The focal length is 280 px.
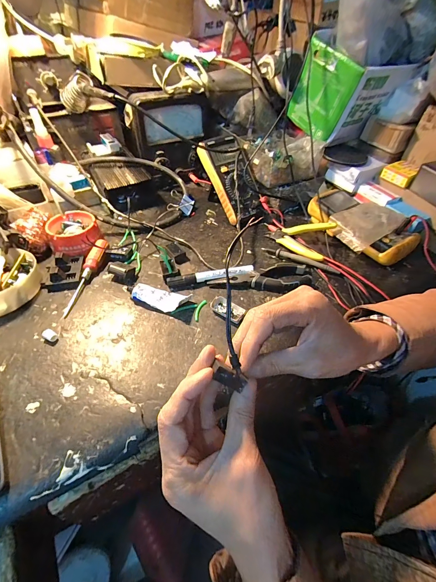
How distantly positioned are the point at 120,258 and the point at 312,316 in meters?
0.351

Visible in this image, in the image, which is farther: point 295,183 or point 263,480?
point 295,183

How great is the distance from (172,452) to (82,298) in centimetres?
29.0

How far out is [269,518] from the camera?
0.675 ft

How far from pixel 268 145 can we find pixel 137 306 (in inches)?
16.62

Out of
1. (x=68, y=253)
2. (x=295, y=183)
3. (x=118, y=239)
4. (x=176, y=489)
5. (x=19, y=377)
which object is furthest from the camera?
(x=295, y=183)

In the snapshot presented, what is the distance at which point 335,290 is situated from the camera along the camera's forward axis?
0.442 m

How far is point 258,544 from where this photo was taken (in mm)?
200

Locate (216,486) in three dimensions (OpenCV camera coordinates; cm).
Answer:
(-0.1, 14.4, 20.9)

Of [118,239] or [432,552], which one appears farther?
[118,239]

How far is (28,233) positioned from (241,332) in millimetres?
407

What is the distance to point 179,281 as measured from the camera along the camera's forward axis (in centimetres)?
43.7

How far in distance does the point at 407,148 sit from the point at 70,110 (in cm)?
68.2

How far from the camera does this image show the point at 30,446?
0.923ft

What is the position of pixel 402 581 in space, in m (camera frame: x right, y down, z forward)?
(0.157, 0.247, 0.241)

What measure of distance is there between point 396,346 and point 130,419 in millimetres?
290

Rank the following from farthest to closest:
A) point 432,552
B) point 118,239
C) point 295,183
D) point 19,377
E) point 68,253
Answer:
point 295,183 > point 118,239 > point 68,253 > point 19,377 > point 432,552

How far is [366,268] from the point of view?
0.487 metres

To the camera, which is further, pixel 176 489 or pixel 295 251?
pixel 295 251

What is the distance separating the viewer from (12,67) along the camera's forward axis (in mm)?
546

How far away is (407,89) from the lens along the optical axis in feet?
1.689

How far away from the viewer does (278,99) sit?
23.70 inches

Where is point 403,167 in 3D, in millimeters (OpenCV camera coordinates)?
(354, -235, 539)
